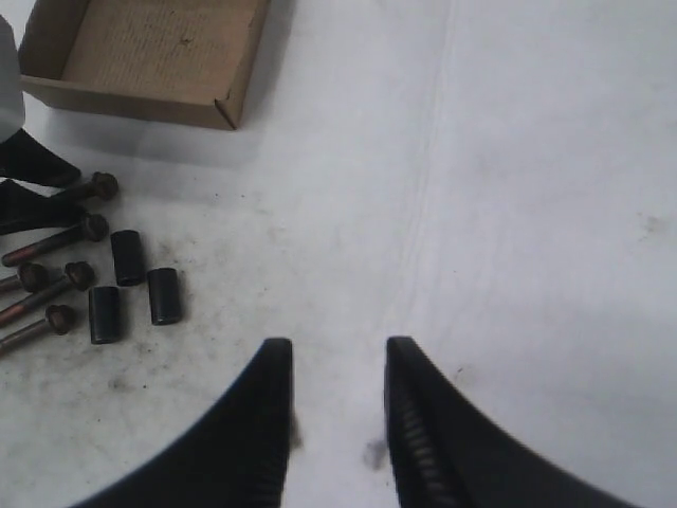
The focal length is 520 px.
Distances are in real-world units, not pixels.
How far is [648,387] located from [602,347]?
31 mm

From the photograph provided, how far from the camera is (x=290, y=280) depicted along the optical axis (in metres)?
0.338

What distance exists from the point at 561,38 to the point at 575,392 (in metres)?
0.239

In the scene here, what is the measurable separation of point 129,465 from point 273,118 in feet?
0.799

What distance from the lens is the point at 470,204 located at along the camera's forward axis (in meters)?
0.339

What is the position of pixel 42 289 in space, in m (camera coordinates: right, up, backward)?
(-0.195, -0.038, -0.345)

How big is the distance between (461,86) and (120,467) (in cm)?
33.1

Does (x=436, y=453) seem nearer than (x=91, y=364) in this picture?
Yes

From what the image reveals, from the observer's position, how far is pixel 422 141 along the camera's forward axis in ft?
1.169

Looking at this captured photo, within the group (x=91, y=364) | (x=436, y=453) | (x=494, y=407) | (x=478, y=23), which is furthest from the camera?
(x=478, y=23)

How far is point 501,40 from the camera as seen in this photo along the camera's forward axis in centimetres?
37.2

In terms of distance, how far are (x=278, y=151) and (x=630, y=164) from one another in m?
0.232

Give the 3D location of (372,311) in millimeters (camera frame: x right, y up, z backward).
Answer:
(21, -51, -326)

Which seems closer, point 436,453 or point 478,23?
point 436,453

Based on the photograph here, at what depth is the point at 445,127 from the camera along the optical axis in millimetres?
357

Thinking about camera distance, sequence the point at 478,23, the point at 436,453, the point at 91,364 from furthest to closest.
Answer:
the point at 478,23 → the point at 91,364 → the point at 436,453

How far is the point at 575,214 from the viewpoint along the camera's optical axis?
33.0 cm

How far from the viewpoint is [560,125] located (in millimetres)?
349

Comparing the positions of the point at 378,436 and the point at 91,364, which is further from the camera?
the point at 91,364

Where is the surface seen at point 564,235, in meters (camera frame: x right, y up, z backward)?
(0.141, -0.003, -0.327)

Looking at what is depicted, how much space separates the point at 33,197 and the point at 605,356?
0.354 m

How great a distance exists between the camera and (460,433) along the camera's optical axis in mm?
78

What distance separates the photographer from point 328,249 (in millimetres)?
341
